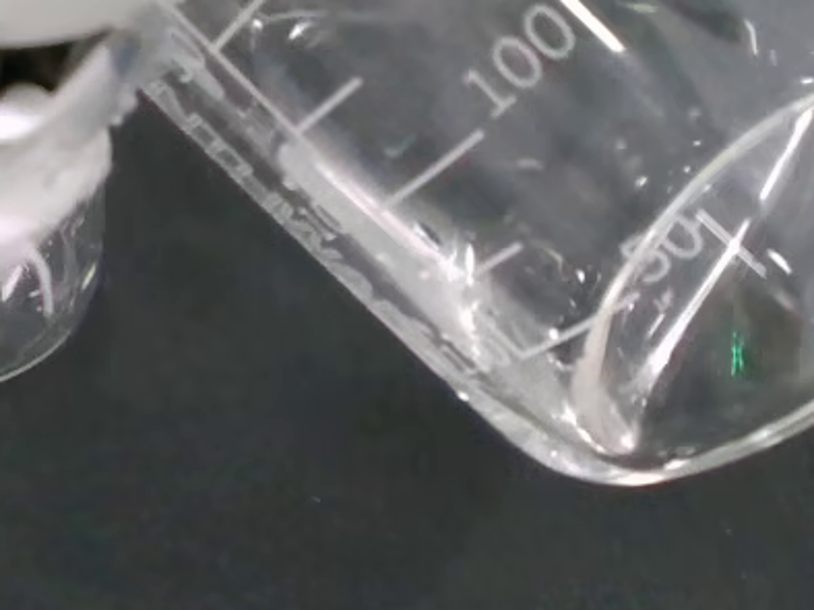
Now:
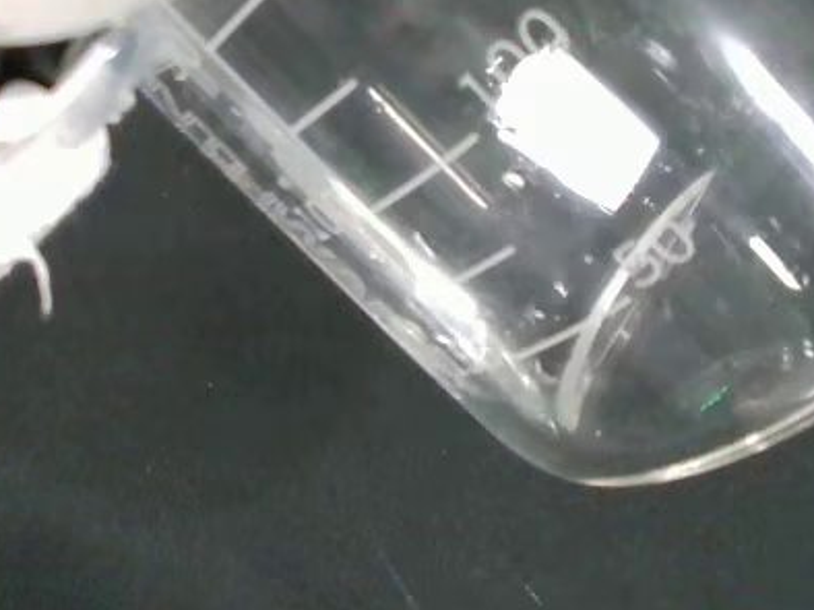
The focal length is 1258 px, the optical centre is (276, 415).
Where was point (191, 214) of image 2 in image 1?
[282, 323]
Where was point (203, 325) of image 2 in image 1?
[304, 437]
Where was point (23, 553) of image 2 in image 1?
out of view
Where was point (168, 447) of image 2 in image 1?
[270, 572]
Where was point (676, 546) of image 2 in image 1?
out of view
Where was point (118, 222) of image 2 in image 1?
[202, 342]
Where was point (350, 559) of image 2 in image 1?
out of view
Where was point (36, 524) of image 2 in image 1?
out of view
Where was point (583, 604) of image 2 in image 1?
out of view
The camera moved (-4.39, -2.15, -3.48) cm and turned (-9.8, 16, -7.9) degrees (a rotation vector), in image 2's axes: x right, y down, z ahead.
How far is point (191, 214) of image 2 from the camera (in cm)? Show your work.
In image 1: (282, 323)
Lens distortion: small
Without the rotation = (282, 323) rotated by (9.8, -16, 7.9) degrees = (-54, 70)
Shift in x = -54 - 191 = -245 px
Pixels from centre = -54 - 276 = -330 px
Depth = (focal length × move right - pixels from centre × move ahead) / shift = (1258 × (-4.39) - (-330) × (-3.48)) / (-245) = (-5522.62 - 1148.4) / (-245) = -6671.02 / (-245) = 27.2 cm
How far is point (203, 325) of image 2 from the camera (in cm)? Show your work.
In image 1: (304, 437)
Lens distortion: small
Without the rotation = (304, 437) rotated by (9.8, -16, 7.9) degrees = (-44, 195)
Shift in x = -44 - 203 = -247 px
Pixels from centre = -44 - 276 = -320 px
Depth = (focal length × move right - pixels from centre × move ahead) / shift = (1258 × (-4.39) - (-320) × (-3.48)) / (-247) = (-5522.62 - 1113.6) / (-247) = -6636.22 / (-247) = 26.9 cm
